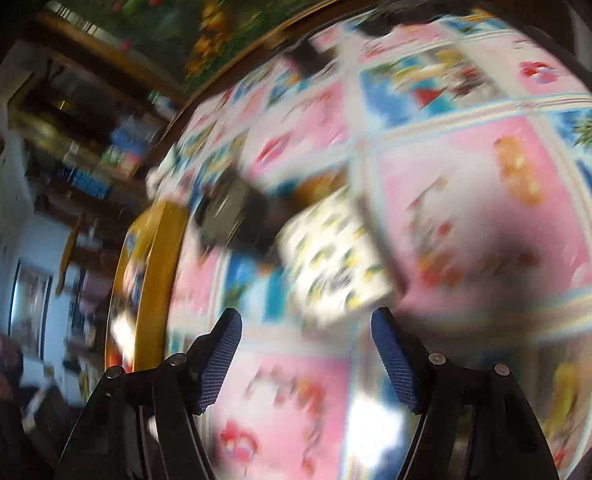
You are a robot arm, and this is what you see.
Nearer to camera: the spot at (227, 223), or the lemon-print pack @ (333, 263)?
The lemon-print pack @ (333, 263).
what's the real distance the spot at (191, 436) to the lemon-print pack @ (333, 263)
11.3 cm.
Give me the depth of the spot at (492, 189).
11.5 cm.
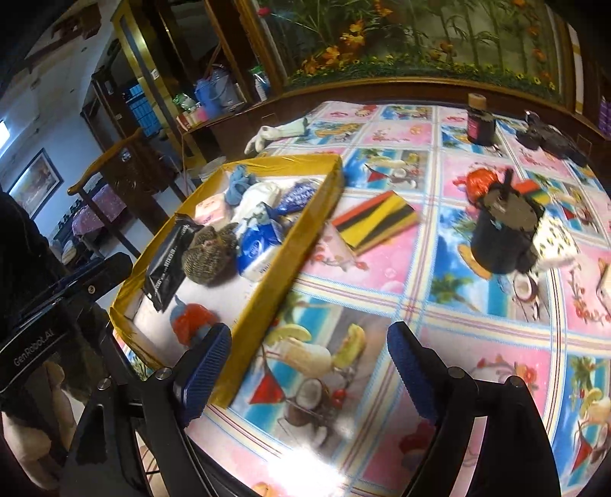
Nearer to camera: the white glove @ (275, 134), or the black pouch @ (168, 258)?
The black pouch.
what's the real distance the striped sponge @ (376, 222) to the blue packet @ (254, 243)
14.2 cm.
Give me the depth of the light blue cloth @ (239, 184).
36.0 cm.
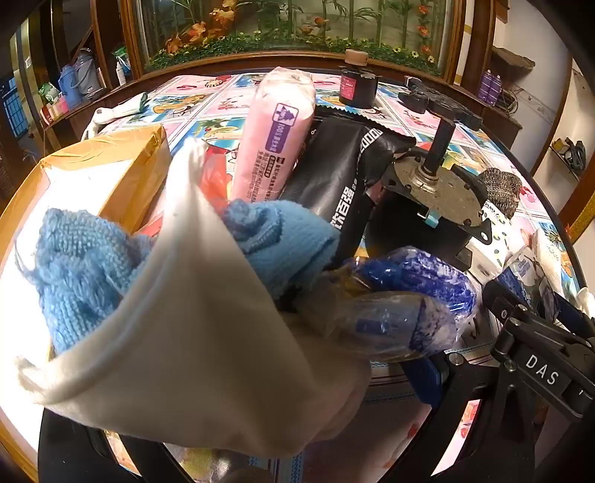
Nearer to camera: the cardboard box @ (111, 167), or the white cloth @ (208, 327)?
The white cloth.
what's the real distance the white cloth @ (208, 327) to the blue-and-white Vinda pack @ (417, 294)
5.9 cm.
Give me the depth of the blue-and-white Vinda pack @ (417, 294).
5.9 cm.
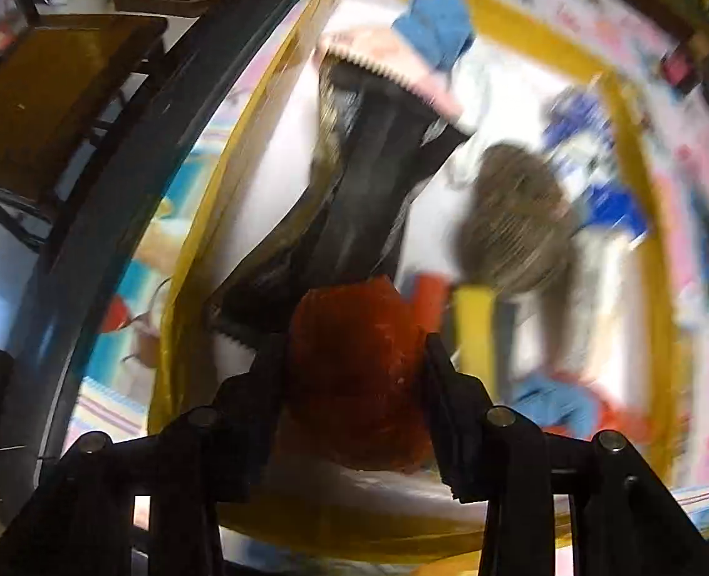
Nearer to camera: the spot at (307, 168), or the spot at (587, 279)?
The spot at (587, 279).
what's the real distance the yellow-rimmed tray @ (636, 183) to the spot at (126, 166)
30.5 cm.
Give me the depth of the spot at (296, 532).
10.3 cm.
